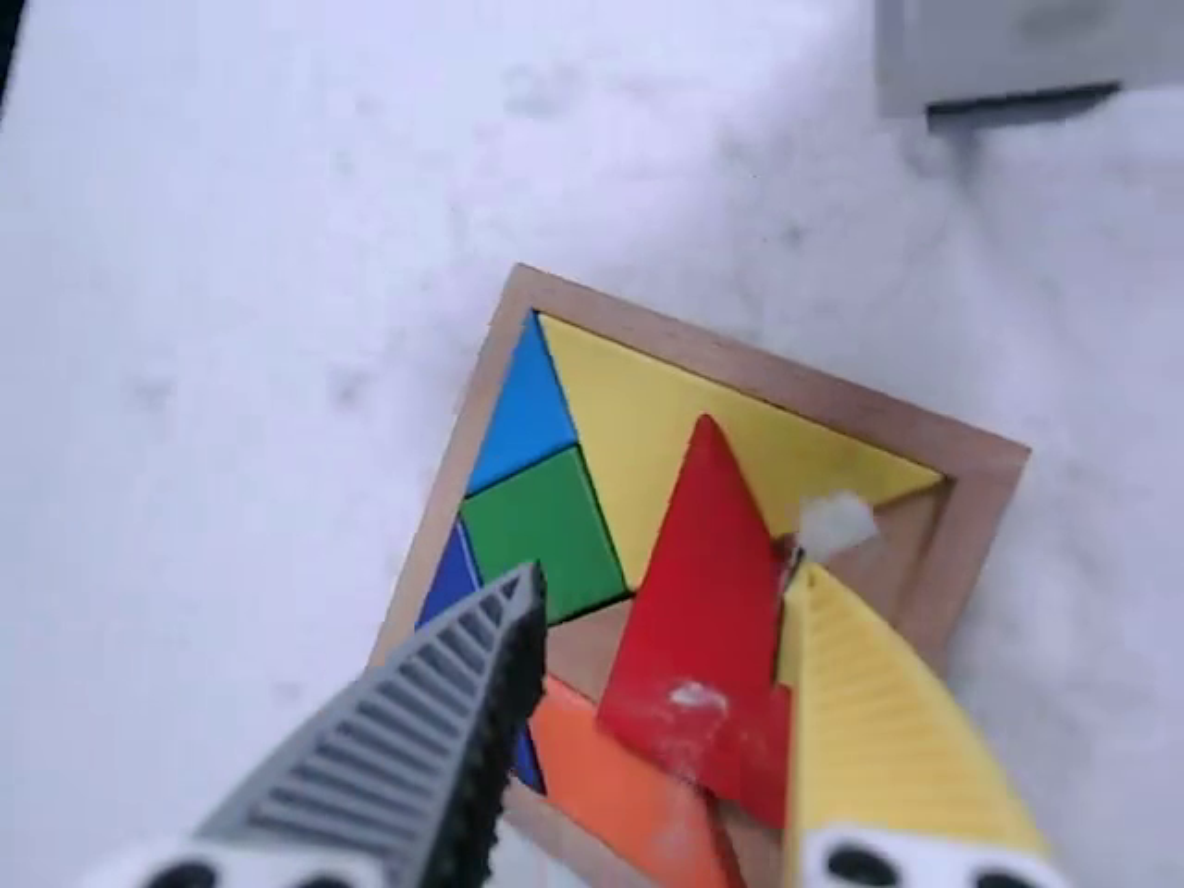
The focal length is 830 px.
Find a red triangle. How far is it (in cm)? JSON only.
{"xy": [692, 702], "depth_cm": 17.6}
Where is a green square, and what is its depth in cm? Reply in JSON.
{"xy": [541, 517], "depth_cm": 19.7}
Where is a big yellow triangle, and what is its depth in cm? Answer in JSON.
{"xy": [635, 406], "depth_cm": 19.0}
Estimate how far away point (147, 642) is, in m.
0.270
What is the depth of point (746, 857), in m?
0.170
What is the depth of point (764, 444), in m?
0.177
